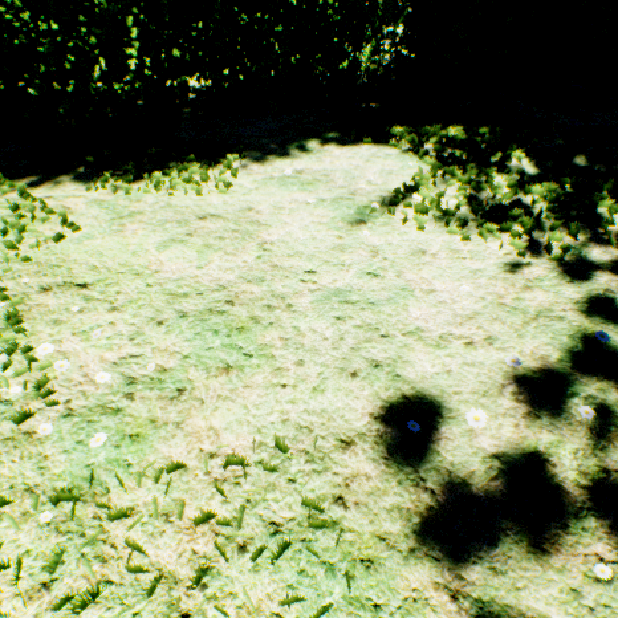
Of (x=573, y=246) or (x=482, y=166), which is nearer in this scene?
(x=573, y=246)

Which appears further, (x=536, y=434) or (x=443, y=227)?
(x=443, y=227)

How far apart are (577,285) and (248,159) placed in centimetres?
345

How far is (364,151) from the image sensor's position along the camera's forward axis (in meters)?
5.05

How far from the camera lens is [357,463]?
6.46 ft

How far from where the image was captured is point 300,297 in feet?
9.46

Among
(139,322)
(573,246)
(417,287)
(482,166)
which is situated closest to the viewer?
(139,322)

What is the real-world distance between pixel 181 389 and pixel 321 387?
778 mm

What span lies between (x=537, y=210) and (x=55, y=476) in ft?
13.7

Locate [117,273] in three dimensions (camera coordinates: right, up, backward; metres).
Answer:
(-1.39, 0.25, -3.08)

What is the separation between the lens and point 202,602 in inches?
60.3

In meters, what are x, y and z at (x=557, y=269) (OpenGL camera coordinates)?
(1.81, 0.27, -3.18)

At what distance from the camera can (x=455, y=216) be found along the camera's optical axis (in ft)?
12.5

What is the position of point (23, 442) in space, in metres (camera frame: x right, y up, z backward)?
(-1.42, -0.67, -2.03)

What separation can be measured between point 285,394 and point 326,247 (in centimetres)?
149

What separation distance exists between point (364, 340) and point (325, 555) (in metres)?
1.24

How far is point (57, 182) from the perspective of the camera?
432 centimetres

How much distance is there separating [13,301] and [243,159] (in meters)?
2.90

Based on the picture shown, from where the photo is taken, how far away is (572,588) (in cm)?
156

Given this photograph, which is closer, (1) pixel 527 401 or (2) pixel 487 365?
(1) pixel 527 401

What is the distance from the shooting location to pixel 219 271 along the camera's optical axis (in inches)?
123

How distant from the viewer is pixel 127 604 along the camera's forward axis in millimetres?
1521

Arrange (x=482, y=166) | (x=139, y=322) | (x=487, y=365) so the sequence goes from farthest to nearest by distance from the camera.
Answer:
1. (x=482, y=166)
2. (x=139, y=322)
3. (x=487, y=365)
